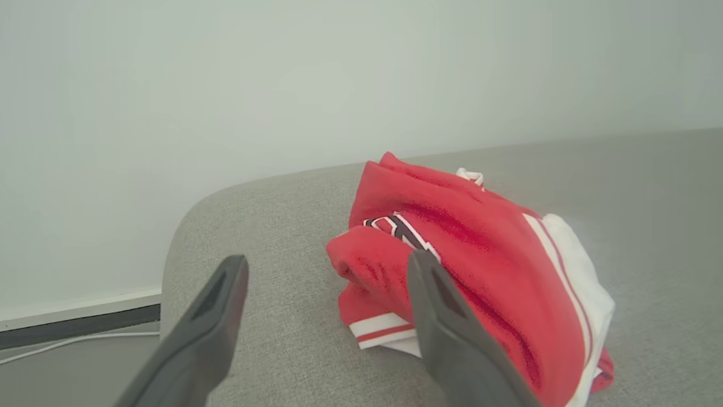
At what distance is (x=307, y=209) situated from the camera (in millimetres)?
390

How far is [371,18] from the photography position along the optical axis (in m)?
0.564

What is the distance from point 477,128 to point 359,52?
270 millimetres

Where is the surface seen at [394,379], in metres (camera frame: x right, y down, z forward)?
(0.019, 0.104, 0.231)

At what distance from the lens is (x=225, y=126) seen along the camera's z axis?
580 millimetres

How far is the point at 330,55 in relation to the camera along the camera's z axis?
1.886 ft

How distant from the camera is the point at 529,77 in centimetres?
70.5

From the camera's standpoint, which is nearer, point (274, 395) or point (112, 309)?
point (274, 395)

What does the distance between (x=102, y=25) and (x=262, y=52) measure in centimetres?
19.5

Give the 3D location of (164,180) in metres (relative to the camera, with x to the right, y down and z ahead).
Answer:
(-0.308, -0.037, 0.593)

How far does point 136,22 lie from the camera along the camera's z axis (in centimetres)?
47.1

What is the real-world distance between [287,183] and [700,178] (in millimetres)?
434

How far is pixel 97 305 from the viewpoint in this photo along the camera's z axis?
663 mm

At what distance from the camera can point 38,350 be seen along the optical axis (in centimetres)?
62.1

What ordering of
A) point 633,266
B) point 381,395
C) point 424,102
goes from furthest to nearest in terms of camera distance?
point 424,102 > point 633,266 > point 381,395

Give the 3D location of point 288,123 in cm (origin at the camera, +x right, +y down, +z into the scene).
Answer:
(-11.3, -12.3, 61.1)

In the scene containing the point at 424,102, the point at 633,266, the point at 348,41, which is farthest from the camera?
the point at 424,102

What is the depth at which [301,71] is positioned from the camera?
57.3cm

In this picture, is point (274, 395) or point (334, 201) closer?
point (274, 395)

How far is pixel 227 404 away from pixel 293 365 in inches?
1.84

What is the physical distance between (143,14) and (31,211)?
34.3 centimetres

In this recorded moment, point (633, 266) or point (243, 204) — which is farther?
point (243, 204)

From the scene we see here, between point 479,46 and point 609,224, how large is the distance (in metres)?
0.383
